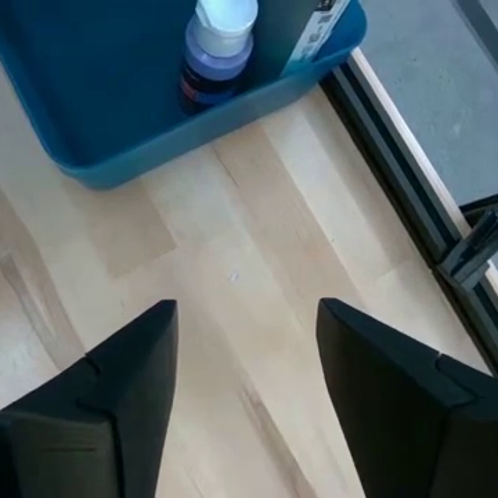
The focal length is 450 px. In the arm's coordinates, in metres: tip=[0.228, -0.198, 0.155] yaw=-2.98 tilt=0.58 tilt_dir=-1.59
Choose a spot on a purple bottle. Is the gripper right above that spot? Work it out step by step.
Purple bottle: at (219, 29)
Going straight down, the gripper lands at: (201, 334)
Error right in the image ≈ -0.001 m
Error up in the image ≈ 0.128 m
Image right, in the arm's axes = (cos(yaw), sin(yaw)) = (cos(-2.98), sin(-2.98)) = (-0.987, -0.161)
Image up, in the arm's axes = (-sin(yaw), cos(yaw)) = (0.161, -0.987)
Move = error right · image right + error up · image up = -0.001 · (-0.987, -0.161) + 0.128 · (0.161, -0.987) = (0.022, -0.126) m
New position = tip + move = (0.228, -0.198) + (0.022, -0.126) = (0.250, -0.324) m
Length of the move = √(0.022² + (-0.126)²) = 0.128 m
Lined up (within 0.02 m)? 0.128 ≥ 0.02, so no
